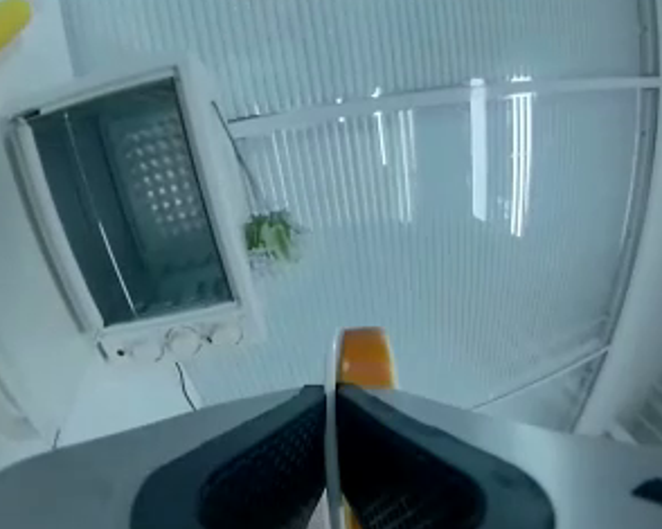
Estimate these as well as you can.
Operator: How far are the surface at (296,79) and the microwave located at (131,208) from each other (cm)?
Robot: 46.4
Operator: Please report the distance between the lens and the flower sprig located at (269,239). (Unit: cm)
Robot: 61.6
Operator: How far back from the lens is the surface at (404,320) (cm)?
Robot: 106.2
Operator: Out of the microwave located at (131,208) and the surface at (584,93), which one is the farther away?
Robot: surface at (584,93)
